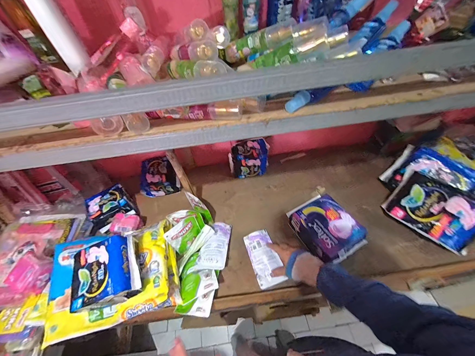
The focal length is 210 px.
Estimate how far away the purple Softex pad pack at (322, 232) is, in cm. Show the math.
Endpoints: (307, 201), (348, 256)
True span ≈ 20.8 cm
Span in pixels = sqrt((348 - 307)^2 + (256 - 201)^2) = 69 px
Distance from the camera = focal length * true span / span in pixels = 210 * 20.8 / 69 = 63.3 cm
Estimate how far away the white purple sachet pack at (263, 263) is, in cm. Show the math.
Endpoints: (255, 231), (274, 285)
True span ≈ 17.1 cm
Span in pixels = sqrt((274 - 255)^2 + (285 - 231)^2) = 57 px
Distance from the camera = focal length * true span / span in pixels = 210 * 17.1 / 57 = 63.0 cm
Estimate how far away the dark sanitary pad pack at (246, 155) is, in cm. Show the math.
Endpoints: (228, 157), (268, 157)
True span ≈ 14.9 cm
Span in pixels = 268 - 228 = 40 px
Distance from the camera = focal length * true span / span in pixels = 210 * 14.9 / 40 = 78.2 cm
